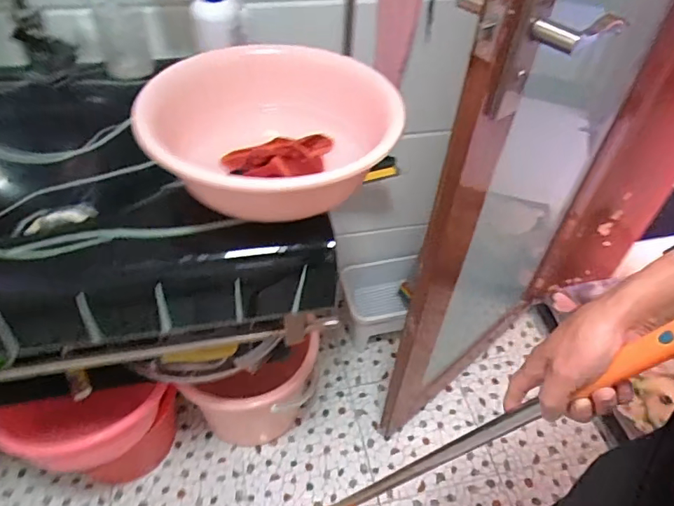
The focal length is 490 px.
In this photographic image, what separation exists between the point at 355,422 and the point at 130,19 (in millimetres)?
1009

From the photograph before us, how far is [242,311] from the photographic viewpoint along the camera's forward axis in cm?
61.9

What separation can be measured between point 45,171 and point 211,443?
0.745 metres

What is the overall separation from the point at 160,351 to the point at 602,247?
1.211 m

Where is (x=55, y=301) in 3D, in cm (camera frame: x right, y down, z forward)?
(-32.1, 5.5, 55.8)

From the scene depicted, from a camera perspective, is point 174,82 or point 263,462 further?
point 263,462

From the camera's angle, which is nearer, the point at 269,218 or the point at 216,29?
the point at 269,218

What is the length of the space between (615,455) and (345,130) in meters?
0.525

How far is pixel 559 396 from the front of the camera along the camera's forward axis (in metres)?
0.410

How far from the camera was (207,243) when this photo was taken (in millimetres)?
588

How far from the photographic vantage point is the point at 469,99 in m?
0.540

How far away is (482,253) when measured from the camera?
1.545 m

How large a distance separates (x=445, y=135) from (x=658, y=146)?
505 mm

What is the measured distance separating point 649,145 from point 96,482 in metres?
1.479

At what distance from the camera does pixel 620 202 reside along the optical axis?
126.0 cm

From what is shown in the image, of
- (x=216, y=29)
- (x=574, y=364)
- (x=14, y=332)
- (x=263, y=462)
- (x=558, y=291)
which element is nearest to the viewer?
(x=574, y=364)

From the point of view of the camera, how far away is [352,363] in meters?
1.375

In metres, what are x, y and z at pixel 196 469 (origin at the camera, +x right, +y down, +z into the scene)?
(-0.330, 0.510, 1.148)

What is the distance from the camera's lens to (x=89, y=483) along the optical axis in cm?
110.0

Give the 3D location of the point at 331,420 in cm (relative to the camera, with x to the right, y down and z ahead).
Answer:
(-1.5, 43.1, 125.3)

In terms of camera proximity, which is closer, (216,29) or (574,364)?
(574,364)

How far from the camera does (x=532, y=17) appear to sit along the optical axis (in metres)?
0.475

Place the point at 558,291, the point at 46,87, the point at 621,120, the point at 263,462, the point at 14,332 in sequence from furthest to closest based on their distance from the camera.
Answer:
the point at 558,291 > the point at 263,462 > the point at 621,120 > the point at 46,87 > the point at 14,332
